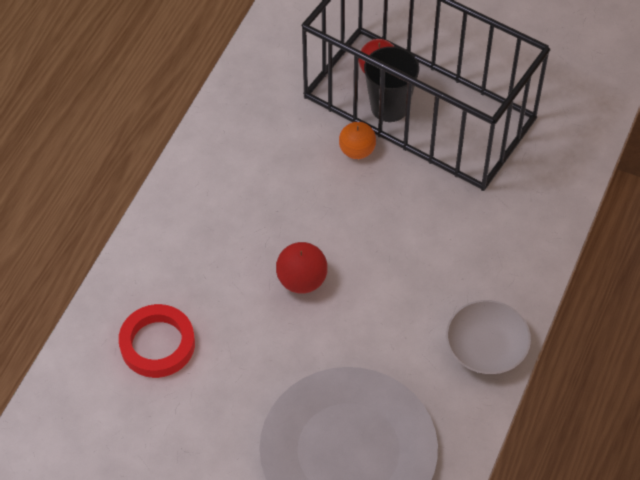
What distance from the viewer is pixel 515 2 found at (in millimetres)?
2537

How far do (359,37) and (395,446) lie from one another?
766 mm

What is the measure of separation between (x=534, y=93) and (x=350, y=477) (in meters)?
0.76

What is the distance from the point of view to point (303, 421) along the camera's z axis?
210.2cm

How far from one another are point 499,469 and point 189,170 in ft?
3.32

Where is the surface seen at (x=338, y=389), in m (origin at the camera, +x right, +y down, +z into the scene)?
(0.027, 0.218, 2.124)

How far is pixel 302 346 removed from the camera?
2.17 metres

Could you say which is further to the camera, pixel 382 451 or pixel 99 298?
pixel 99 298

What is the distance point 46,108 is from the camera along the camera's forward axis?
3453 mm

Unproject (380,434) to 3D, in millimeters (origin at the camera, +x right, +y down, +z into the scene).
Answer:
(87, 280, 2092)

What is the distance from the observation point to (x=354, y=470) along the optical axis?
2.06 meters

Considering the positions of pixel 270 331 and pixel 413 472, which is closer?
pixel 413 472

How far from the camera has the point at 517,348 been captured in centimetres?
215.8

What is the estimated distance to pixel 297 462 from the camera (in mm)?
2069

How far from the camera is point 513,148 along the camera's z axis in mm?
2354

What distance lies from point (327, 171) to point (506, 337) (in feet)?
1.34
